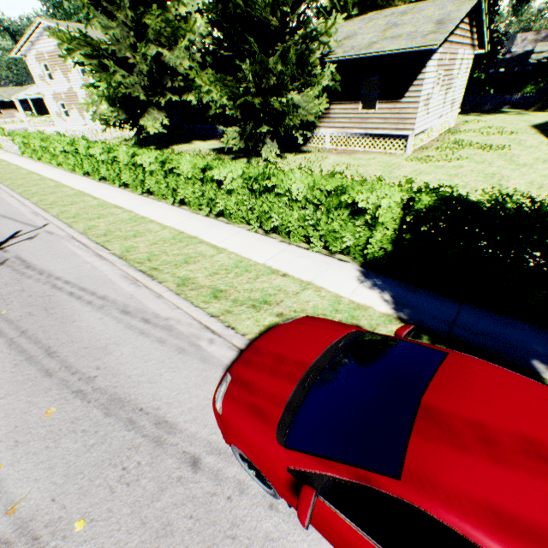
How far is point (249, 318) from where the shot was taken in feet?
16.7

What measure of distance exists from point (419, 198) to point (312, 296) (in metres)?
2.63

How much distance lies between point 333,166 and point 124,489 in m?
13.9

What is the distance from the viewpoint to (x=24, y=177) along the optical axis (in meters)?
16.1

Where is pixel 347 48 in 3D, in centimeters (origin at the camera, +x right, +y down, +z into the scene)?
(373, -1150, 1397)

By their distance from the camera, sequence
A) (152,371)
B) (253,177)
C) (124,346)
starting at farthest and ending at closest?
(253,177)
(124,346)
(152,371)

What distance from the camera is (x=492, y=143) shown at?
1548 centimetres

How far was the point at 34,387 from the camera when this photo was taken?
430 cm

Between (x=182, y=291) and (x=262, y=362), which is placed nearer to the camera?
(x=262, y=362)

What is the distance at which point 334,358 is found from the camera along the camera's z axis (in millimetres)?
3029

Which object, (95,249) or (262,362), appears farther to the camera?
(95,249)

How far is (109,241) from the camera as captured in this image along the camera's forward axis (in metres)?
8.20

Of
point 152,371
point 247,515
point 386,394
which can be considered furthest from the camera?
point 152,371

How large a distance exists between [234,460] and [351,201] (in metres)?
4.75

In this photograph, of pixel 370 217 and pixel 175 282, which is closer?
pixel 370 217

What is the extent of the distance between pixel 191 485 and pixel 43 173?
20786 millimetres

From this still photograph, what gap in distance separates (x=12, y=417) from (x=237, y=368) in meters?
3.49

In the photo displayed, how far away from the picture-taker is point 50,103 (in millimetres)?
31609

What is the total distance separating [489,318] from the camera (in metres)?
4.70

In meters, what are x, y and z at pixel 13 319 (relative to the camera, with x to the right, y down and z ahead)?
(-5.42, 0.95, 5.70)

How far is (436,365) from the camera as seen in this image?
2.41 meters

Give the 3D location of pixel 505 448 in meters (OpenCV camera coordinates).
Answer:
(1.49, 1.12, 1.77)

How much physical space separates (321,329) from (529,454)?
6.80ft
